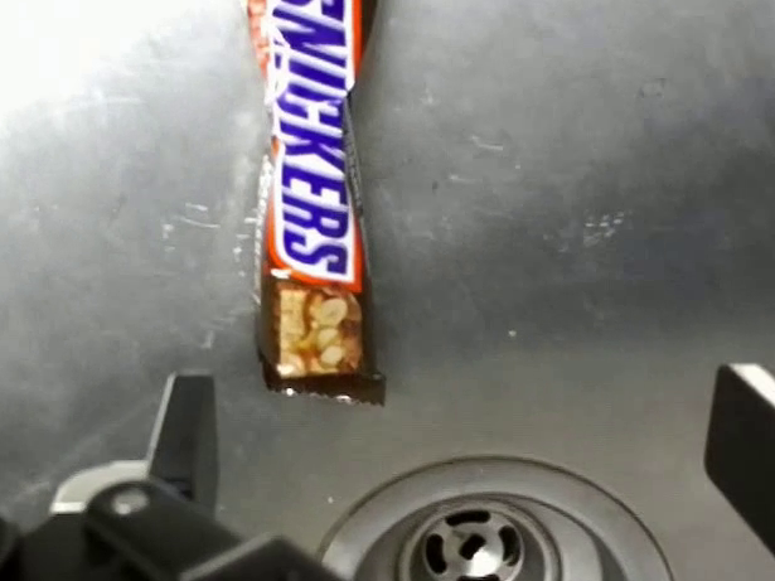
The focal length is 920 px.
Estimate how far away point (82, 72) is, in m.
0.248
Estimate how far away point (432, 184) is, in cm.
25.0
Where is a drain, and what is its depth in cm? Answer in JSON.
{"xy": [490, 528], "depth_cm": 28.9}
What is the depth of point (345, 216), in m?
0.230
